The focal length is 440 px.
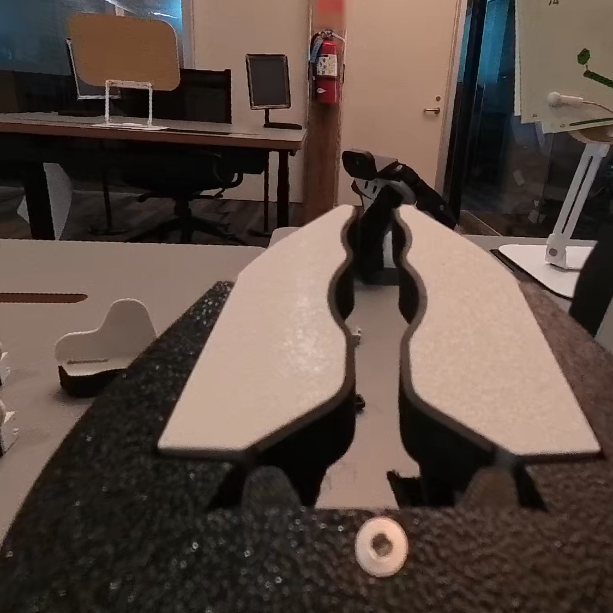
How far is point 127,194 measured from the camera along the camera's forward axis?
3.904 m

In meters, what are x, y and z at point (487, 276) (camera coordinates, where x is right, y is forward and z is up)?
(0.041, 0.092, 0.007)

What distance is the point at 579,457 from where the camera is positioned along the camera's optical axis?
0.201ft

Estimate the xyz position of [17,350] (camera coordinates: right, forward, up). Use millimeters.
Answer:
(-203, 365, -27)

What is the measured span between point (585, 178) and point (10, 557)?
488 mm

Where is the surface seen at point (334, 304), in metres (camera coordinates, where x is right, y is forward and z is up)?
(0.007, 0.091, 0.001)

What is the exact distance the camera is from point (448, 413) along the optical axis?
2.71 inches

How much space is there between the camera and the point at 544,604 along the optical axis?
1.85 inches

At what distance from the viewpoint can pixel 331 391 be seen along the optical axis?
0.074 m

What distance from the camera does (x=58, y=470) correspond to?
0.232 feet

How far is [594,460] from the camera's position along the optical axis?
6.1 cm

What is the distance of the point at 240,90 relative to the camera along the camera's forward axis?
3481 millimetres

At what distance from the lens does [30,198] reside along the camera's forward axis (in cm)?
202.3

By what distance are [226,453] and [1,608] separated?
0.026 meters
